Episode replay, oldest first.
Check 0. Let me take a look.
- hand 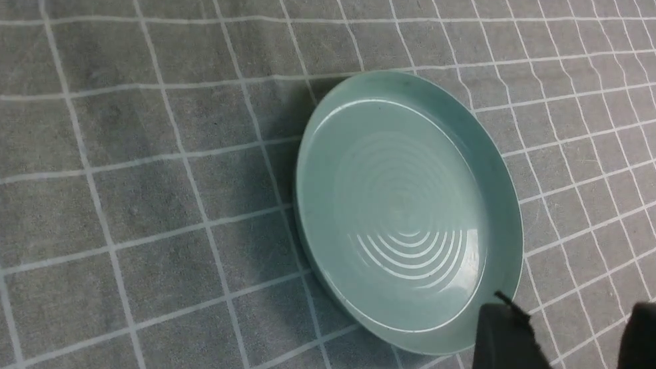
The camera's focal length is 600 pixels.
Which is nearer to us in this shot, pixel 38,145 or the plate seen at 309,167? pixel 38,145
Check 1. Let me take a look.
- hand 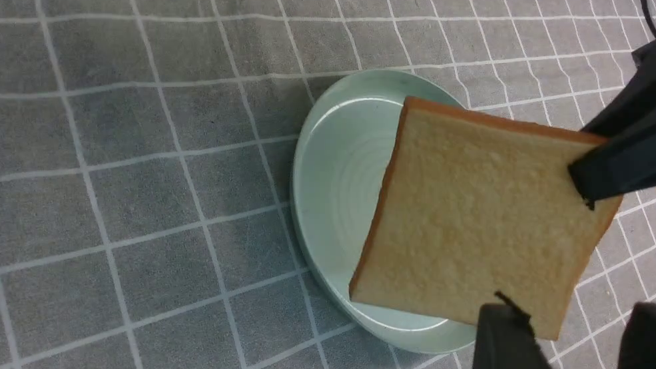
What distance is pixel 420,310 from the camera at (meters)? 0.310 meters
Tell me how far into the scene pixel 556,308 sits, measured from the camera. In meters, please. 0.306 meters
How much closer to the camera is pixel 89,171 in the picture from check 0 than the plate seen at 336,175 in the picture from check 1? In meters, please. 0.087 meters
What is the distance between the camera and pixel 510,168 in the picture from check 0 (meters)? 0.492 meters
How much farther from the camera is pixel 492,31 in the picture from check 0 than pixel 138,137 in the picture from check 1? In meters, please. 0.228 meters
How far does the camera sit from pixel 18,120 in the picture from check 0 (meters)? 0.274 meters
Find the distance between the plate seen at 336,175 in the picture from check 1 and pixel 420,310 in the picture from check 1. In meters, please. 0.105 meters
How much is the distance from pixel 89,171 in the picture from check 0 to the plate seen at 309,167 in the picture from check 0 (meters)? 0.124 meters
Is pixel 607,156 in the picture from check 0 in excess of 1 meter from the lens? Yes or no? no
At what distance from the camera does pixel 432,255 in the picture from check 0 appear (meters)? 0.403 meters
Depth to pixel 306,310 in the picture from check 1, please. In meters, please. 0.337 meters
